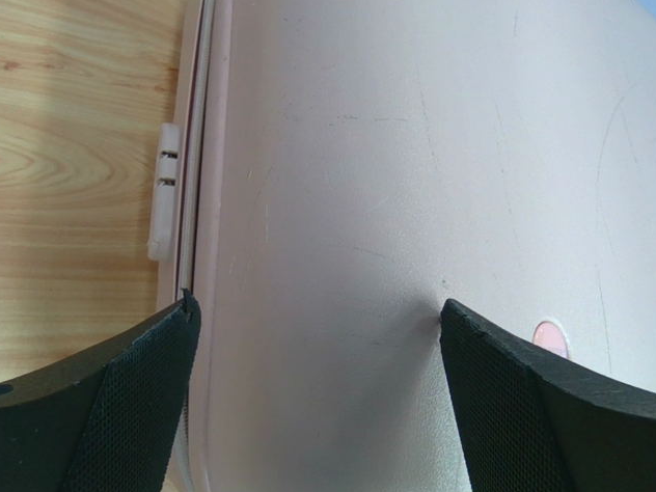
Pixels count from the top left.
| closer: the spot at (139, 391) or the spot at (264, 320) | the spot at (139, 391) |
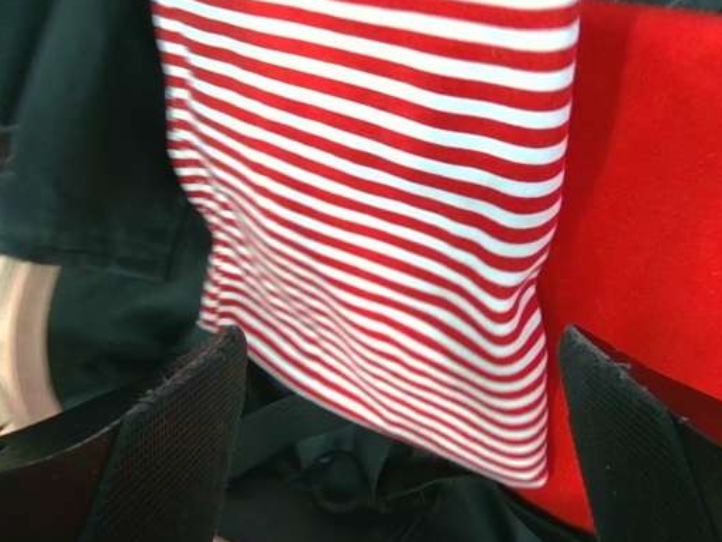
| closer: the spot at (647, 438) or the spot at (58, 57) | the spot at (647, 438) |
